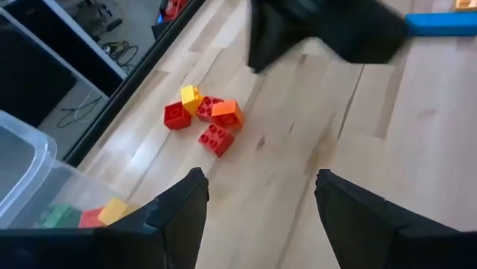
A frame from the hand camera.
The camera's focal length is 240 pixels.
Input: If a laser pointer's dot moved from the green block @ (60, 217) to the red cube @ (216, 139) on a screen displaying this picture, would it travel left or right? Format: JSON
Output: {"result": "right"}
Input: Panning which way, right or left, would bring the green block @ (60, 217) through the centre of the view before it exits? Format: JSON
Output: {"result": "left"}
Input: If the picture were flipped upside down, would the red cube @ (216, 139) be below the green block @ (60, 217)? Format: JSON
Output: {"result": "yes"}
